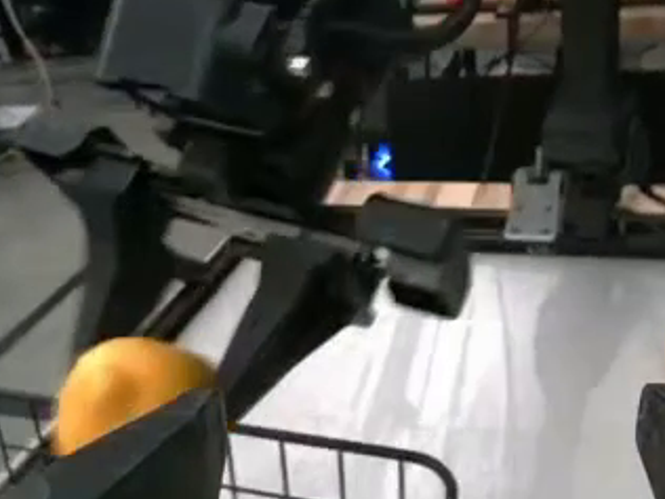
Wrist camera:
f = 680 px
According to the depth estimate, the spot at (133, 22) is 8.6 inches from the camera.
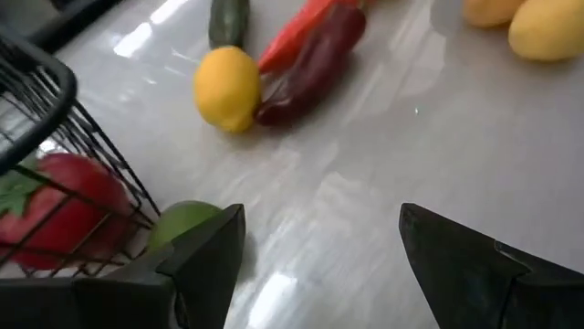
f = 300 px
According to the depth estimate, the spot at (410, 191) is 7.9 inches from the camera.
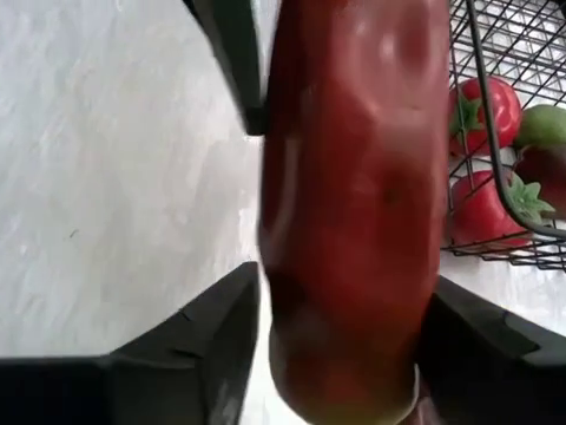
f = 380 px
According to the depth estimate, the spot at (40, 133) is 11.6 inches from the camera.
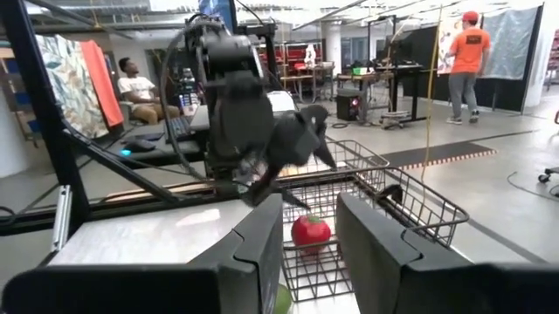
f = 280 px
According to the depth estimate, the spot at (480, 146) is 140.3 inches from the camera.
